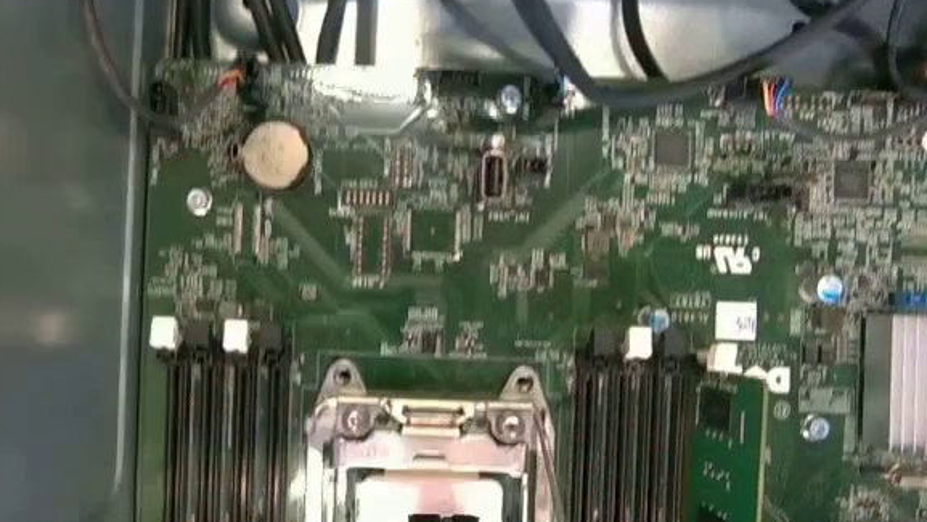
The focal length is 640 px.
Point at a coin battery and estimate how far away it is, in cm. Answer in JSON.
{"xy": [277, 154], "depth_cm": 19.0}
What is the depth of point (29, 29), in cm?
13.4
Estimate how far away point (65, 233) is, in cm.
15.4
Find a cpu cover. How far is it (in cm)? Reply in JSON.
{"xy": [418, 420], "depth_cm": 19.1}
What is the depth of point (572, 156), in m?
0.198
